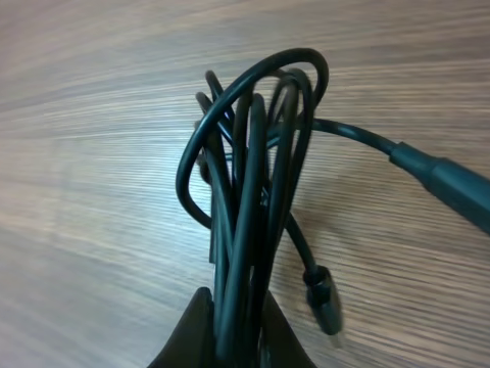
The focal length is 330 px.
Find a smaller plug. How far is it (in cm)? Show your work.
Pixel: (323, 296)
Edges: (311, 270), (338, 332)
Size in pixels = √((338 − 311)² + (332 − 270)²) = 68 px
True size ≈ 3.3 cm
Distance = focal length × true size ÷ size in pixels = 330 × 3.3 ÷ 68 = 16.0 cm
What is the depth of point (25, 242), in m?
0.32
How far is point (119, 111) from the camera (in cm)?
30.1
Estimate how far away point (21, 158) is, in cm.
36.7
